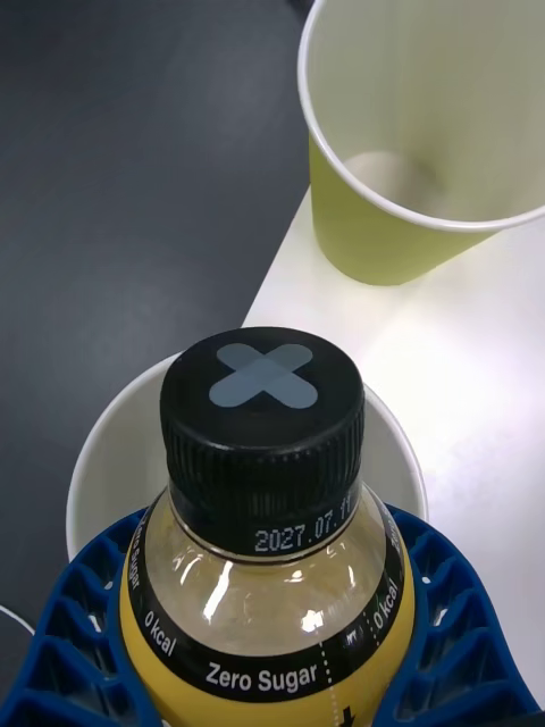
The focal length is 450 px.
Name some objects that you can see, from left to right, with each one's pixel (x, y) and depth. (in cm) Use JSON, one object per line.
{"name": "white paper cup", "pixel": [119, 469], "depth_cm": 29.9}
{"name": "white paper cup", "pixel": [425, 118], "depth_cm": 43.8}

